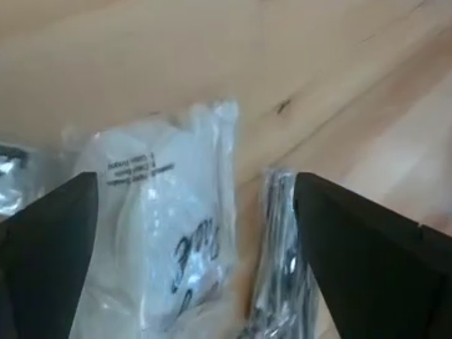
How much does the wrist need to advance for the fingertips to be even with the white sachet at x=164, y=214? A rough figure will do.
about 1 centimeter

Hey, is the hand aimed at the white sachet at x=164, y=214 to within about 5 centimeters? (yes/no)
yes

